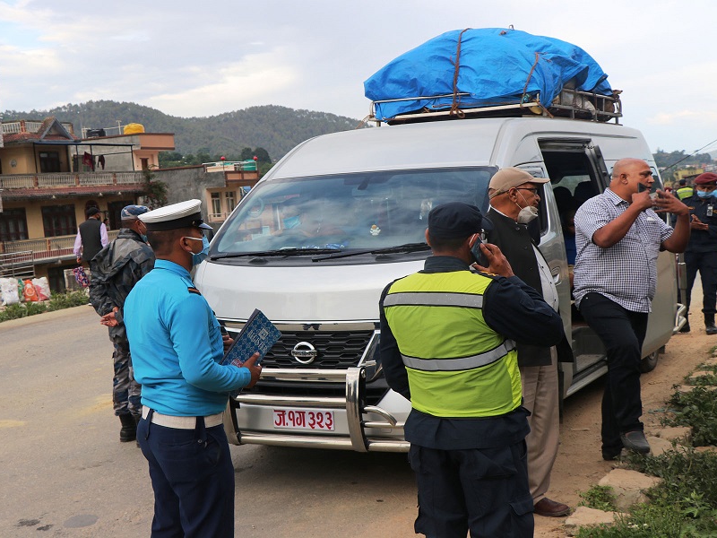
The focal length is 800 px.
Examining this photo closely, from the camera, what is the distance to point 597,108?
8238 millimetres

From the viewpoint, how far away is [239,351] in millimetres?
3500

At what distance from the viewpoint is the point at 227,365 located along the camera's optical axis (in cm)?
341

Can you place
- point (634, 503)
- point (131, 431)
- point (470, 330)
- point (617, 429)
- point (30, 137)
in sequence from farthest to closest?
point (30, 137), point (131, 431), point (617, 429), point (634, 503), point (470, 330)

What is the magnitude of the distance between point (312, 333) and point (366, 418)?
0.60 meters

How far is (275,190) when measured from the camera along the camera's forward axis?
235 inches

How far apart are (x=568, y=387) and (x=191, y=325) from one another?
3.41m

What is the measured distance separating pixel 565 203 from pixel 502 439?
5065 mm

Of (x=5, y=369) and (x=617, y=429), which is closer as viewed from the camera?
(x=617, y=429)

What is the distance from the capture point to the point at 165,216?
3.23 metres

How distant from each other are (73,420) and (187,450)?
437cm

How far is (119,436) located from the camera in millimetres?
6515

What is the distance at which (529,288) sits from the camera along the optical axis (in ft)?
10.6

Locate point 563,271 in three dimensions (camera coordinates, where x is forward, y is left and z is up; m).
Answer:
(5.63, -1.44, -0.02)

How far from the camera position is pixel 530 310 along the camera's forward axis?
295cm

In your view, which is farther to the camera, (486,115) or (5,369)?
(5,369)

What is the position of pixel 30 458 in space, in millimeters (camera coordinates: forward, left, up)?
(6086, 2507, -1451)

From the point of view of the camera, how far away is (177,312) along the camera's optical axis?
3.14 m

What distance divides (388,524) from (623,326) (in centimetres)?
195

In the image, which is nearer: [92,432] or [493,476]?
[493,476]

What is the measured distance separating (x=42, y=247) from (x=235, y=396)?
133 ft

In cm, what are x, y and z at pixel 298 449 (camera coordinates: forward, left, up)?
(597, 45, -135)

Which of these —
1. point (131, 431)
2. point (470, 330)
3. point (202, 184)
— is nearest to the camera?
point (470, 330)
